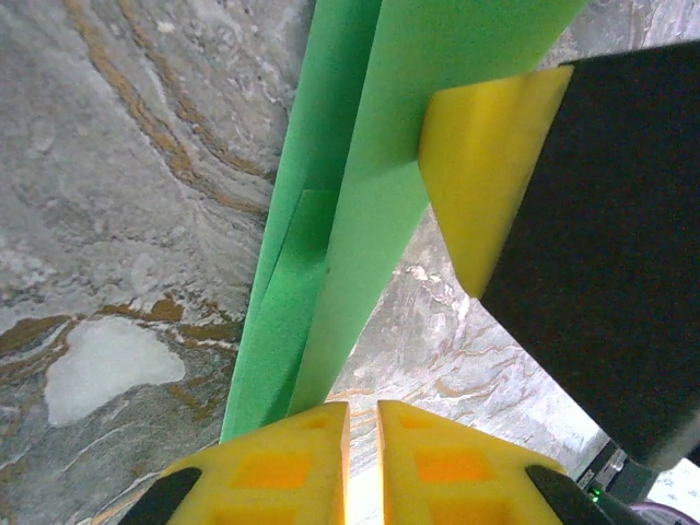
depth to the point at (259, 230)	0.081 m
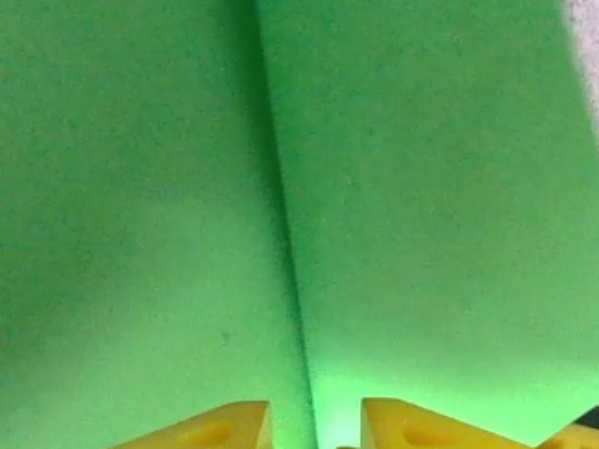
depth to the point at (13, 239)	0.091 m
